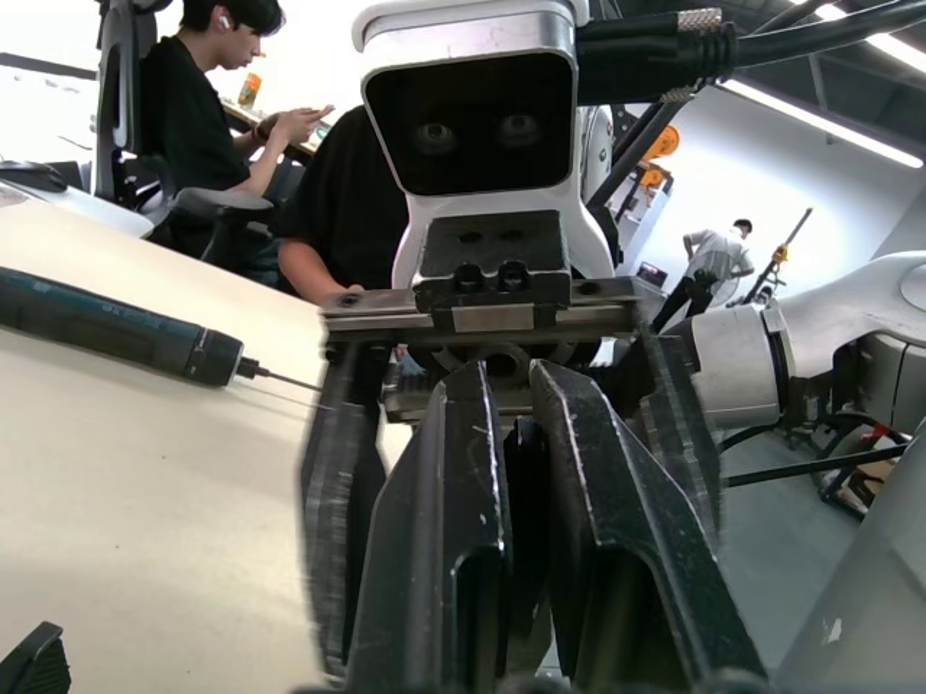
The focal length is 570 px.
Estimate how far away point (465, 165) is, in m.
0.13
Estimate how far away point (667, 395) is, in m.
0.12
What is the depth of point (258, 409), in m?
0.43
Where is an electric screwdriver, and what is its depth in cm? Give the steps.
Position in the image: (110, 330)
Edge pixels: (147, 368), (163, 315)
Apparent size = sqrt((163 - 147)^2 + (368 - 315)^2) = 55 px
Physical size ≈ 3.9 cm
Distance = focal length * physical size / apparent size = 570 * 3.9 / 55 = 40.4 cm
